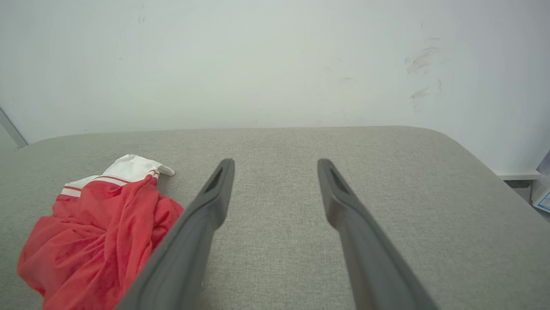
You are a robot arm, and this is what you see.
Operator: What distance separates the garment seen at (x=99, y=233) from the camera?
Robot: Estimated at 202 mm.
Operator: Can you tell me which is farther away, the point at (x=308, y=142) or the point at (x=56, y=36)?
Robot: Probably the point at (x=56, y=36).
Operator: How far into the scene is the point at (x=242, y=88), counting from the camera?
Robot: 615 mm.
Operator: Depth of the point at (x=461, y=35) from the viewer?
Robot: The camera is 499 mm from the point at (x=461, y=35).
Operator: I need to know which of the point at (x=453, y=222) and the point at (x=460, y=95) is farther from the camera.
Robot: The point at (x=460, y=95) is deeper.
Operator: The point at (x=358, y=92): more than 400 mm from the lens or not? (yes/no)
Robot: Yes
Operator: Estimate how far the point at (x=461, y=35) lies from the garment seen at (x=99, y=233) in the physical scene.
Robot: roughly 801 mm
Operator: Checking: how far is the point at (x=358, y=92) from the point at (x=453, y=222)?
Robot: Straight line: 431 mm.
